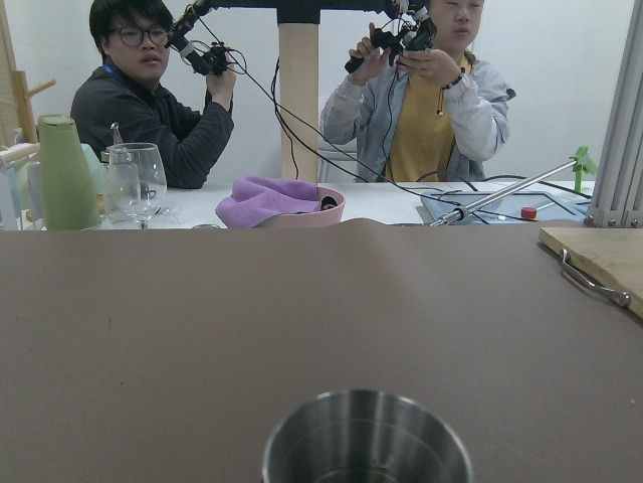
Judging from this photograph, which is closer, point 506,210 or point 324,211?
point 324,211

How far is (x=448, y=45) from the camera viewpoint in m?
1.25

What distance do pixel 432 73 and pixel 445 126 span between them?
0.26 meters

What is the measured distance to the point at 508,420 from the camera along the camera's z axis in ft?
0.94

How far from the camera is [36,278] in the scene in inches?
18.43

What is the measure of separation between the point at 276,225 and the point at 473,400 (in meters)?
0.44

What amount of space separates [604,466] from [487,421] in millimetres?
63

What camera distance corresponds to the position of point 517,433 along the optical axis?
0.28 m

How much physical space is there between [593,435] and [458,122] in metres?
1.00

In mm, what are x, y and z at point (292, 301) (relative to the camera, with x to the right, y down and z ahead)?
(-27, 52, 428)

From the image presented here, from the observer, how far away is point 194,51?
4.049 feet

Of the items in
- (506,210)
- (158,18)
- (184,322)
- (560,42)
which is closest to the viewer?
(184,322)

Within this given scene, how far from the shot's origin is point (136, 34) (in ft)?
3.94

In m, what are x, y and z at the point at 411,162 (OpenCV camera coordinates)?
(0.261, -0.238, 1.366)

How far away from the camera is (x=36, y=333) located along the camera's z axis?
14.66 inches

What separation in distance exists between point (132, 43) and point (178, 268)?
954 mm

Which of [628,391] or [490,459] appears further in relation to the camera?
[628,391]

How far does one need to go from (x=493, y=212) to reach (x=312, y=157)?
472 millimetres

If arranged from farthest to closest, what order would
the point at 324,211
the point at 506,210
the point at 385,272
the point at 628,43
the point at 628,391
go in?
1. the point at 506,210
2. the point at 324,211
3. the point at 628,43
4. the point at 385,272
5. the point at 628,391

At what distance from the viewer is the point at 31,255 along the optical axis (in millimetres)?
523

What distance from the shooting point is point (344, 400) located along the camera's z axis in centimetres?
25.7

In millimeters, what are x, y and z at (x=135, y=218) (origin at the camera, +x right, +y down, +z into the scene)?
(-273, -37, 682)

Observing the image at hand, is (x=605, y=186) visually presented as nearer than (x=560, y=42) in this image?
Yes
